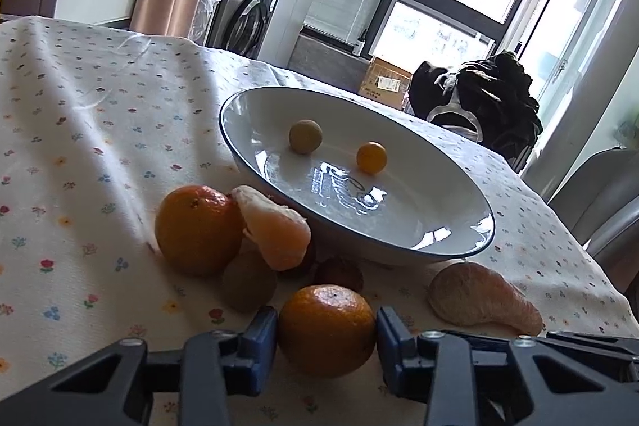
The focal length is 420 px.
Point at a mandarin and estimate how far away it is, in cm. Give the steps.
Pixel: (326, 329)
Opposite edges: (326, 285), (326, 379)
Apparent size = 379 - 285 = 94 px
Real size ~ 3.2 cm
Distance = focal length * real size / apparent size = 420 * 3.2 / 94 = 14.3 cm
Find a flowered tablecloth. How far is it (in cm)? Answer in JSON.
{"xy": [25, 156], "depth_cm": 20.3}
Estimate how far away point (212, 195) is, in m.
0.189
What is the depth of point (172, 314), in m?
0.169
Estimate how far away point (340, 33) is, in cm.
274.5
